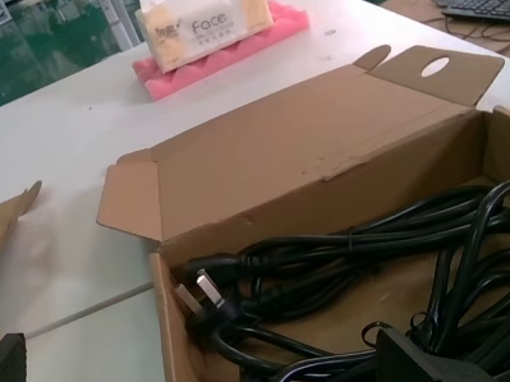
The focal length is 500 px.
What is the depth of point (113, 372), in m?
0.329
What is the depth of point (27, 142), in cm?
70.3
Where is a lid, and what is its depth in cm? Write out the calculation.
Pixel: (302, 134)
Edges: (98, 222), (489, 56)
Apparent size = sqrt((489 - 98)^2 + (222 - 56)^2) = 425 px
Physical size: about 31.6 cm
Depth = focal length * physical size / apparent size = 500 * 31.6 / 425 = 37.2 cm
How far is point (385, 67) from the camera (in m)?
0.461
